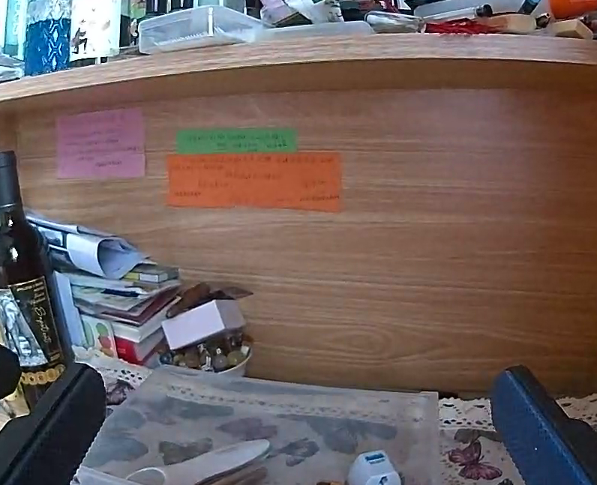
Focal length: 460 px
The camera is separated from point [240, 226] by 523 mm.
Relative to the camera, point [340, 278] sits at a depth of 508 mm.
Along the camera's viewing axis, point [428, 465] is 366 mm out.
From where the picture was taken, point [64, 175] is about 564 mm away.
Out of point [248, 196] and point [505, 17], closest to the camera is point [505, 17].
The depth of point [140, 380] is 467 mm.
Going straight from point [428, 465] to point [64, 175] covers 555 mm.
